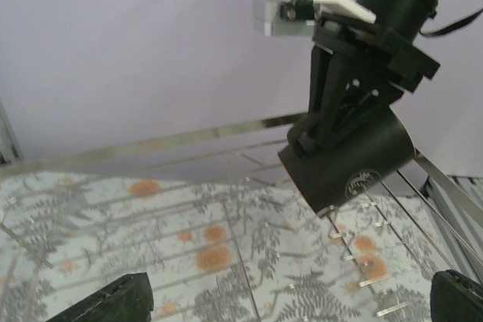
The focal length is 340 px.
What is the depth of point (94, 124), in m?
0.539
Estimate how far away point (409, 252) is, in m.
0.434
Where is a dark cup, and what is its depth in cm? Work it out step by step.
Location: (337, 172)
Edge pixels: (296, 185), (402, 126)
Size in pixels = √((402 - 296)² + (185 - 126)²) = 121 px
Physical size ≈ 10.8 cm
Depth = focal length · physical size / size in pixels = 340 · 10.8 / 121 = 30.3 cm
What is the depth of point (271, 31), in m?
0.227
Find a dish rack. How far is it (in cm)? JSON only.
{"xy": [280, 282], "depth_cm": 38.8}
